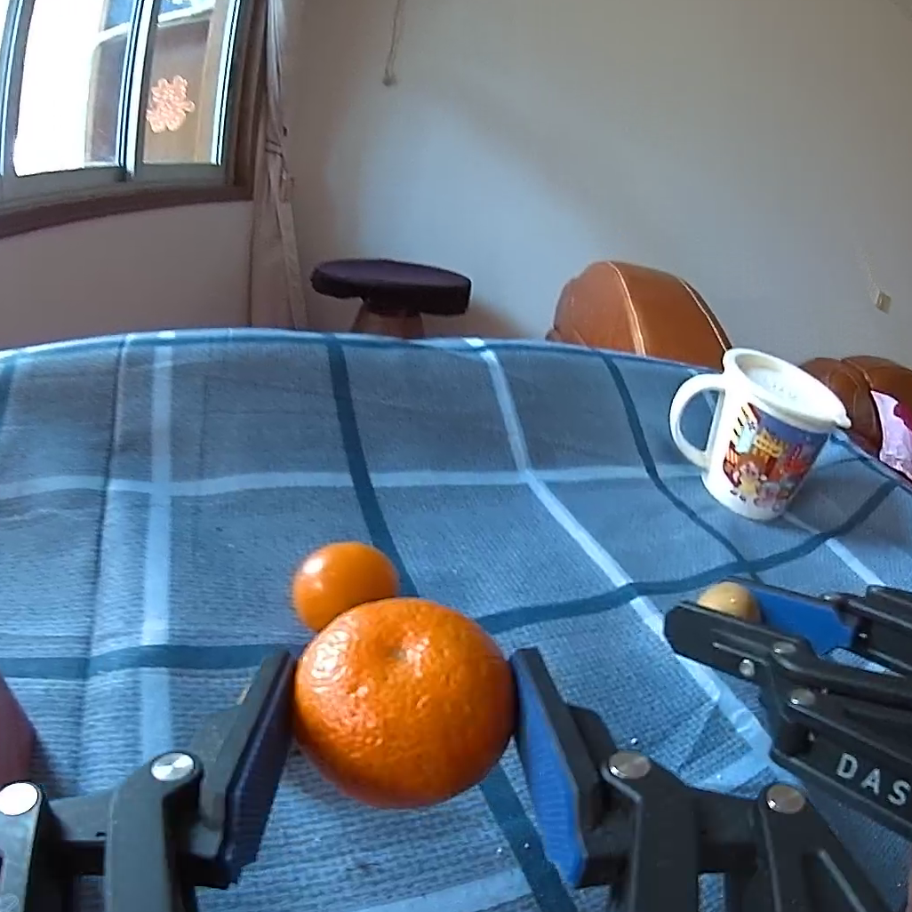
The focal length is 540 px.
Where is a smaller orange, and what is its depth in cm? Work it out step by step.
Location: (344, 583)
Edge pixels: (291, 602), (387, 558)
Apparent span = √((387 - 291)² + (602 - 558)²) = 106 px
True span ≈ 4.0 cm
Distance from the camera = focal length · true span / apparent span = 540 · 4.0 / 106 = 20.4 cm
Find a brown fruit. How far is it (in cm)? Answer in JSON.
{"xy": [729, 601], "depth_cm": 15.9}
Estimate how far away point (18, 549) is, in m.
0.206
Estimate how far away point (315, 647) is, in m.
0.109
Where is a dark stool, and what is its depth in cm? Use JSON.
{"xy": [391, 290], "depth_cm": 179.7}
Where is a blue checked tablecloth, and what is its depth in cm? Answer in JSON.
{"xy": [151, 485], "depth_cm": 24.9}
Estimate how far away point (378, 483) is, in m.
0.284
